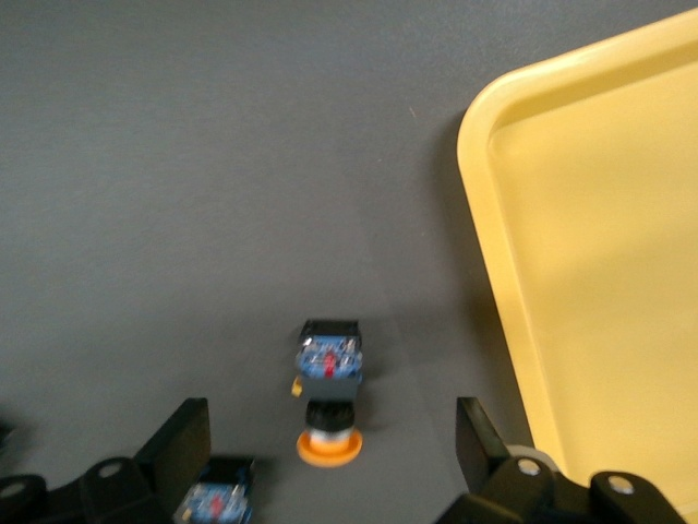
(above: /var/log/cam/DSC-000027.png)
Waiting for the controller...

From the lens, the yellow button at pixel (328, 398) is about 24.1 centimeters away.
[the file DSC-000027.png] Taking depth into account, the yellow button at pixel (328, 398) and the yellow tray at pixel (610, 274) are 18.3 centimeters apart.
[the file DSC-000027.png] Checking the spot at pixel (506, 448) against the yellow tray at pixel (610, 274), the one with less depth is the spot at pixel (506, 448).
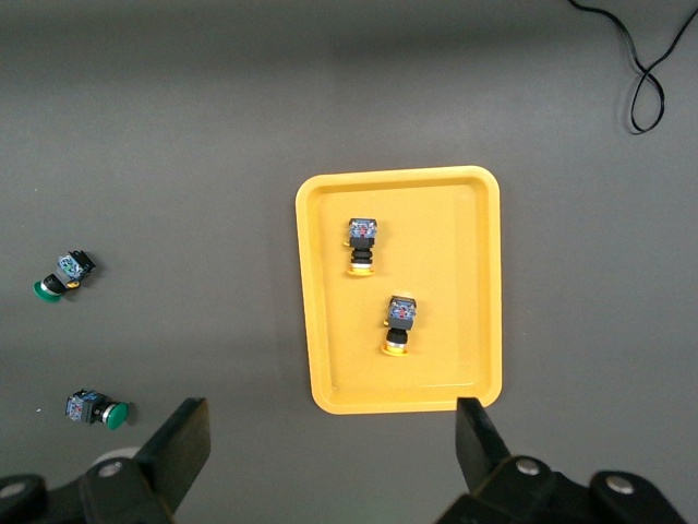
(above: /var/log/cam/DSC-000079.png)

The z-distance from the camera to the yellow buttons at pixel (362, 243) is 55.6 centimeters.
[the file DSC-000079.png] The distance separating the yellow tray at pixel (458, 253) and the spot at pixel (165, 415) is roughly 50.8 centimeters.
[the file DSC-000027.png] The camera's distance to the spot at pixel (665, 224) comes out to 24.7 centimeters.
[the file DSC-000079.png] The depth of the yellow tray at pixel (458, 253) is 58.3 centimeters.
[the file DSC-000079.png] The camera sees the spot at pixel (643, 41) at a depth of 53.2 centimeters.
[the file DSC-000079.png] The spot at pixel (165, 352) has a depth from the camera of 63.5 centimeters.
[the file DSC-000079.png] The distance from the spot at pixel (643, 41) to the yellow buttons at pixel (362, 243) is 44.1 centimeters.
